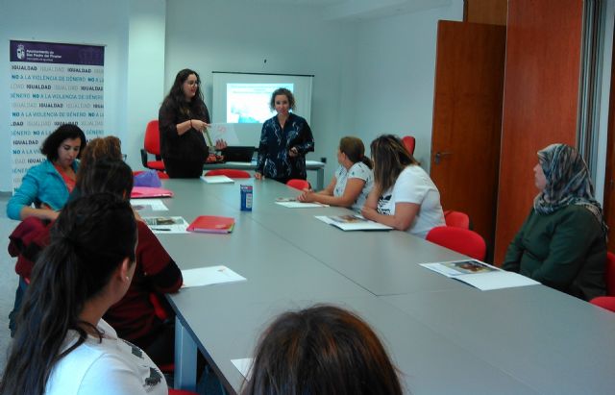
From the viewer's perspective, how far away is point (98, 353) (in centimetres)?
121

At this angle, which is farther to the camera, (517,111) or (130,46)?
(130,46)

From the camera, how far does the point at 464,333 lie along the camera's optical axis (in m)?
1.89

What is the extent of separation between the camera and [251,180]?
556cm

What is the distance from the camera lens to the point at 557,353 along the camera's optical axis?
1.75m

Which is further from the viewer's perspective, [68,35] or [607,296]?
[68,35]

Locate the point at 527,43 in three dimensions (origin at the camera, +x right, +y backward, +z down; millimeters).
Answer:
(1704, -4891, -1193)

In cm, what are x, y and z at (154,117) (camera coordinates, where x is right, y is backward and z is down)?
(-195, -801, -101)

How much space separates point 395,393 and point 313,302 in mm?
1403

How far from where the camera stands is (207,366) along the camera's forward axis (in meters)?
2.66

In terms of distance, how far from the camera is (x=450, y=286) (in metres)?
2.38

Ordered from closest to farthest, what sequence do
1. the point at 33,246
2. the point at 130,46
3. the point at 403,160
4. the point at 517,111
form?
the point at 33,246
the point at 403,160
the point at 517,111
the point at 130,46

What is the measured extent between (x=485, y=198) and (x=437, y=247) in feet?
9.90

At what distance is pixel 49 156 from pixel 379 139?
1.92 metres

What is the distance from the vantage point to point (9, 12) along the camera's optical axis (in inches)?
308

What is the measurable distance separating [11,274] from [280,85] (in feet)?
15.5

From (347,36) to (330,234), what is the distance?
246 inches

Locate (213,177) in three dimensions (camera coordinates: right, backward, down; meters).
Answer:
(-0.81, -5.46, -0.17)

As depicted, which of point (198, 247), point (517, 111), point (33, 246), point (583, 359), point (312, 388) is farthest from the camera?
point (517, 111)

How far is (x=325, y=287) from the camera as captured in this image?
92.7 inches

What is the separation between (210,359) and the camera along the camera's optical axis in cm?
168

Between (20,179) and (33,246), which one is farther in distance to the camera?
(20,179)

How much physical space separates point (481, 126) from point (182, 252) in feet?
12.2
